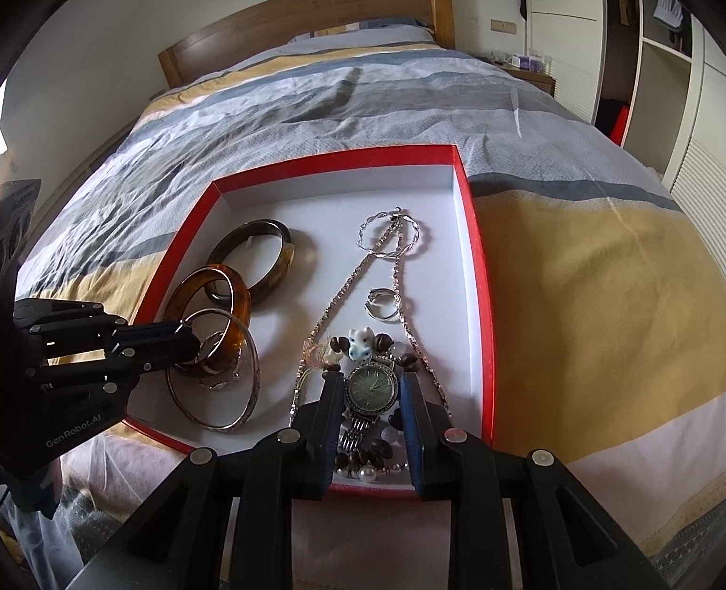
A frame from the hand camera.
Q: How much distance separates the camera from the surface at [458, 235]?
A: 17.8 centimeters
Q: How far is the surface at [444, 126] from where the picture was taken?
A: 26.9 centimeters
Q: How far into the scene is the surface at [376, 396], counting from the camera?
A: 11.7 centimeters
Q: Could you estimate how far the surface at [414, 252] is from the camera?
A: 17.7 centimeters
Q: Measure the surface at [239, 316] to the surface at [376, 396], straight line.
A: 9.1 centimeters
